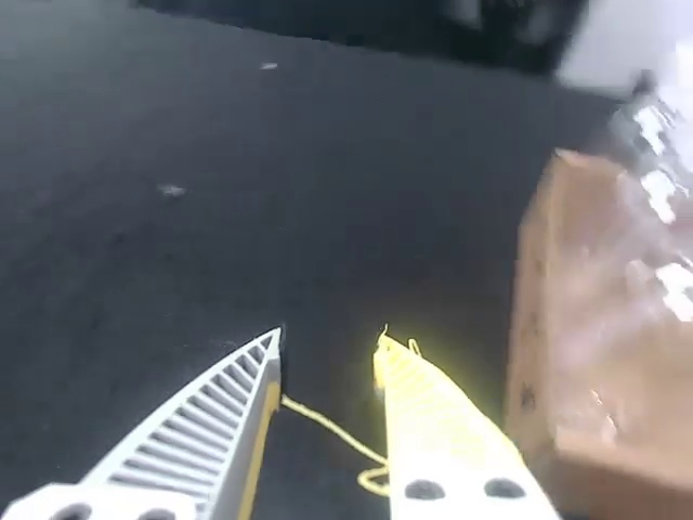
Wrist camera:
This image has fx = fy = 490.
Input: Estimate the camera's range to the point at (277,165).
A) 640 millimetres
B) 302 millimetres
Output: B
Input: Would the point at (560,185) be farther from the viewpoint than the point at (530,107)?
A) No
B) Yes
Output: A
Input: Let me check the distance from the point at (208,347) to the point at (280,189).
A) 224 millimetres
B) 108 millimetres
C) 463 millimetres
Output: B
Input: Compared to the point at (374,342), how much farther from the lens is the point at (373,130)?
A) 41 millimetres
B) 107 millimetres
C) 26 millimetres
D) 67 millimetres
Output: B
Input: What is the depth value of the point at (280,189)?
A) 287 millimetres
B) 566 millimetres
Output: A
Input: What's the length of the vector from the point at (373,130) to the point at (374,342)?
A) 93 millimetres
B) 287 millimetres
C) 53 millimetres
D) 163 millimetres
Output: D
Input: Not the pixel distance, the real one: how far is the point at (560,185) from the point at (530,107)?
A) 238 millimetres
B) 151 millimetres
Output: B
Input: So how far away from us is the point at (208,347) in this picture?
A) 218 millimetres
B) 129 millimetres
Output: A
